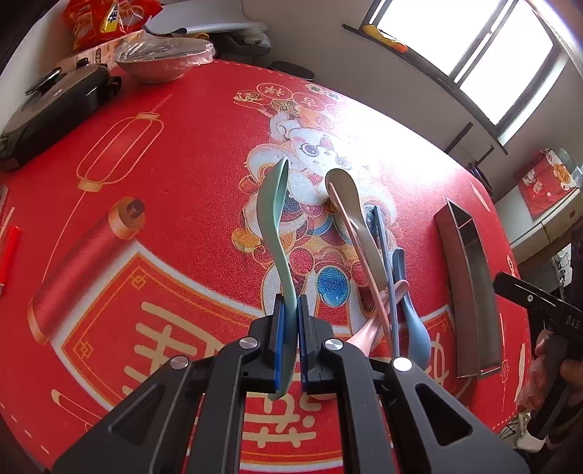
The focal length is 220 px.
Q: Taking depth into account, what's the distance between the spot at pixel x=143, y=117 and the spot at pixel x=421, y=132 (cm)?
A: They're about 153.1 centimeters apart.
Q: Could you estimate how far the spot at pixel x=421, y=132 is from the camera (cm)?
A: It's about 116.8 centimeters away.
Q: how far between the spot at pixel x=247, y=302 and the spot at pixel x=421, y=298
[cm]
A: About 20.4 centimeters apart.
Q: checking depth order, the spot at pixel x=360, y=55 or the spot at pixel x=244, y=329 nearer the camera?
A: Going with the spot at pixel x=244, y=329.
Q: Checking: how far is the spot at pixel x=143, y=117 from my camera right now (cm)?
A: 23.6 centimeters, roughly.
